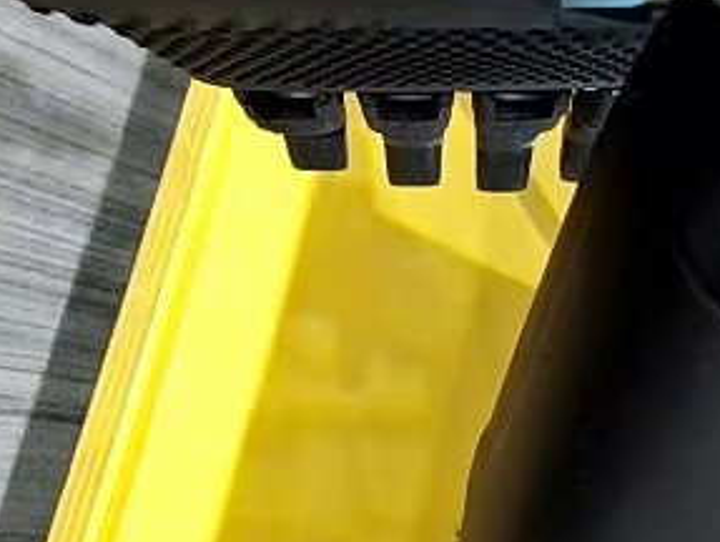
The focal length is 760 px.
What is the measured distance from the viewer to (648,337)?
6.5 centimetres

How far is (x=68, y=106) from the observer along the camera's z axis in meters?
0.679

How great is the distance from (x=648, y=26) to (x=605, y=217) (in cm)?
2.2

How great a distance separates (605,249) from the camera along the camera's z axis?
6.9cm

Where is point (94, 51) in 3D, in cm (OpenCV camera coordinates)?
(-22.5, -18.8, 68.3)

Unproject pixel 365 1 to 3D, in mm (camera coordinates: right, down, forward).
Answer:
(1, -24, 68)

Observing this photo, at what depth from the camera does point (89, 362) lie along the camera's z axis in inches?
28.80

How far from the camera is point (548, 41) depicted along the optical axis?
0.086 metres

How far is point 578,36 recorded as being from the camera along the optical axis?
8.4cm

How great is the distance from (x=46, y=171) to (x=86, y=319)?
136mm

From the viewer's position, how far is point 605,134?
0.072 m

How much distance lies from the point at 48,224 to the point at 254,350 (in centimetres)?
23.0

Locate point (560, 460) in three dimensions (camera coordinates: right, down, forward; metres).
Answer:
(0.021, 0.020, 0.078)

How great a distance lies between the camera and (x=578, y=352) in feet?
0.242

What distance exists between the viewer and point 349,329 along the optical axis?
0.648m
